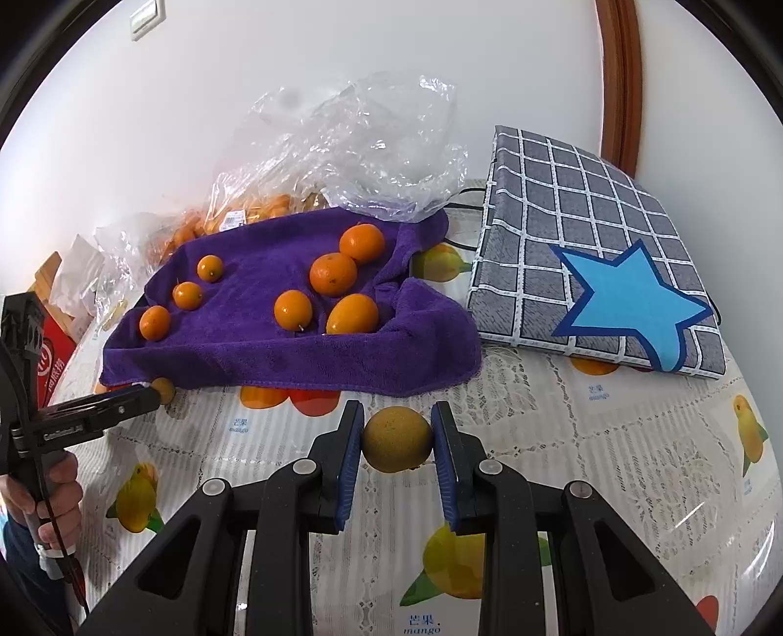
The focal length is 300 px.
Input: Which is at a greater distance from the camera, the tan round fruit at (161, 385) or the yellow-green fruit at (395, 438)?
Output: tan round fruit
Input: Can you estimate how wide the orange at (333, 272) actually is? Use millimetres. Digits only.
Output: 40
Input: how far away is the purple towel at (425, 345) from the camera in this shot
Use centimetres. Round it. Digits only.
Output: 18
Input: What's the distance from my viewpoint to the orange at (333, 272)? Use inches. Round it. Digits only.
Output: 10
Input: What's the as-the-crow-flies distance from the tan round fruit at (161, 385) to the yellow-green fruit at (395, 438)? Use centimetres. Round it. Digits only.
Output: 22
